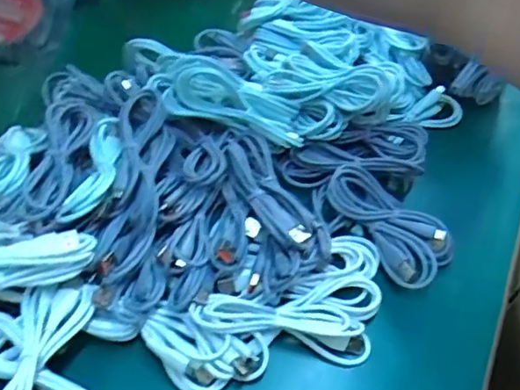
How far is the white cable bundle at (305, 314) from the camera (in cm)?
39.1
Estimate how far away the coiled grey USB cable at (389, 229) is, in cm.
41.6
